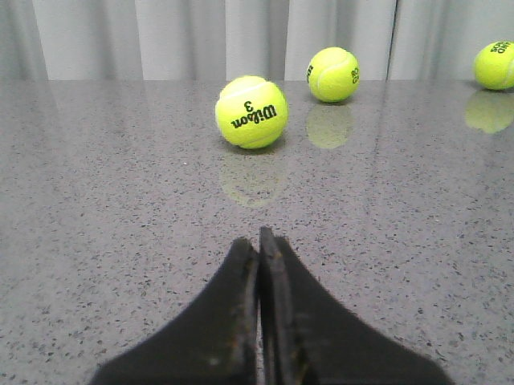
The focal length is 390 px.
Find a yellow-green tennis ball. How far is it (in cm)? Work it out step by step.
Position in the image: (252, 111)
Edge pixels: (218, 99), (285, 125)
Size in pixels = sqrt((285 - 218)^2 + (125 - 99)^2) = 72 px
Actual size: about 7.0 cm
Distance from the camera = focal length * actual size / size in pixels = 390 * 7.0 / 72 = 37.9 cm
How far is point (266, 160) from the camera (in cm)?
37.5
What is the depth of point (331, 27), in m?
0.620
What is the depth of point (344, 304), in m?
0.207
